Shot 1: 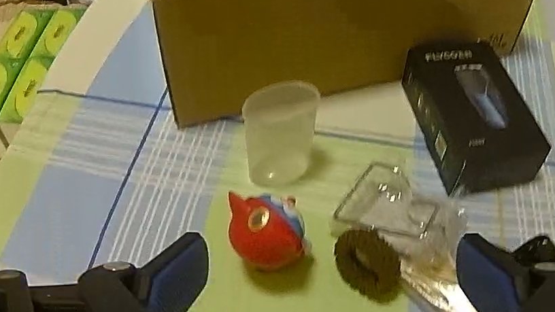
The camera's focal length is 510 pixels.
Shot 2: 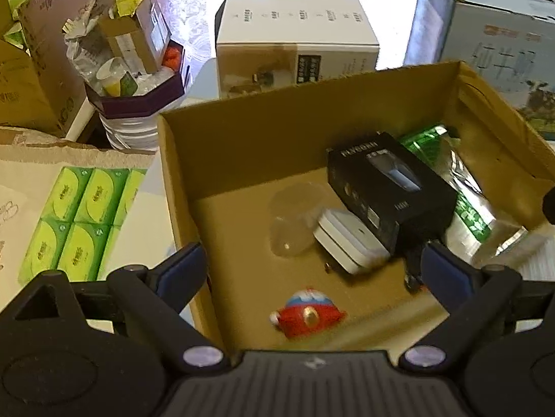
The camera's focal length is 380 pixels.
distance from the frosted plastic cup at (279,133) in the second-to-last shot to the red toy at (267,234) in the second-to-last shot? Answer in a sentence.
I'd say 8.0 centimetres.

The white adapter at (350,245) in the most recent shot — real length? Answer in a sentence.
I'd guess 6.7 centimetres.

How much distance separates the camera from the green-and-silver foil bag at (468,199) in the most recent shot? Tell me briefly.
37.6 centimetres or so.

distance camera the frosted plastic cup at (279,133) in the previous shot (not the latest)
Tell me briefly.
34.9 centimetres.

